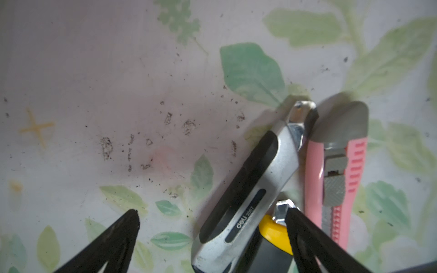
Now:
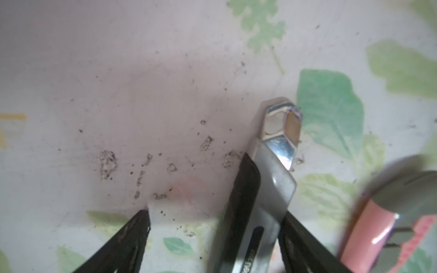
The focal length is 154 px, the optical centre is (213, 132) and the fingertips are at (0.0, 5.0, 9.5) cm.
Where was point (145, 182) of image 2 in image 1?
[133, 157]
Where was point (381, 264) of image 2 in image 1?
[330, 194]
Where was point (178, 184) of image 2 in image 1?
[156, 154]
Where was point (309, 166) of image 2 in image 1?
[250, 121]
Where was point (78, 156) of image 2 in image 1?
[87, 145]
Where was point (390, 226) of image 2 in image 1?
[323, 156]
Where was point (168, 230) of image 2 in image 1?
[157, 194]
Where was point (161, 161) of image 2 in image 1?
[140, 138]
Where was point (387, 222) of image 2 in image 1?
[321, 154]
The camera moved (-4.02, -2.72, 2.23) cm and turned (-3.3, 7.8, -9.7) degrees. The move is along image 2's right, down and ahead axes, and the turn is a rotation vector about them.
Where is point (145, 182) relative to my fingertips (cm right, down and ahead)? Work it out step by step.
Same point in image 1: (133, 157)
Lens distortion: small
With the camera's turn undone = (133, 157) rotated by (3.3, -7.8, 9.7) degrees = (102, 133)
Shift in y = 133 - 182 = -49 px
Pixels from centre = 133 - 132 = 1 px
Depth = (focal length * move down - pixels from centre * move ahead) / shift = (154 * (-2.72) - 1 * 2.23) / (-49) = (-418.88 - 2.23) / (-49) = -421.11 / (-49) = 8.6 cm
Right of the camera: about -3.8 cm
Down from the camera: about 2.6 cm
From the fingertips = (right, down, depth) - fingertips = (-3.8, 2.6, 8.6) - (0.0, 5.0, 9.5) = (-3.8, -2.4, -0.9) cm
Between the fingers? no
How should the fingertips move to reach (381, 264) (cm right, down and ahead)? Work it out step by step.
Same point in image 1: (330, 194)
Lens distortion: small
With the camera's turn undone = (330, 194) rotated by (3.3, -7.8, 9.7) degrees = (288, 195)
Shift in x = 288 - 381 = -93 px
Pixels from centre = 288 - 213 = 75 px
Depth = (focal length * move right - pixels from centre * move ahead) / shift = (154 * (-4.02) - 75 * 2.23) / (-93) = (-619.08 - 167.25) / (-93) = -786.33 / (-93) = 8.5 cm
Right of the camera: about 9.3 cm
Down from the camera: about 6.8 cm
From the fingertips = (right, down, depth) - fingertips = (9.3, 6.8, 8.5) - (0.0, 5.0, 9.5) = (9.3, 1.8, -1.0) cm
Between the fingers? no
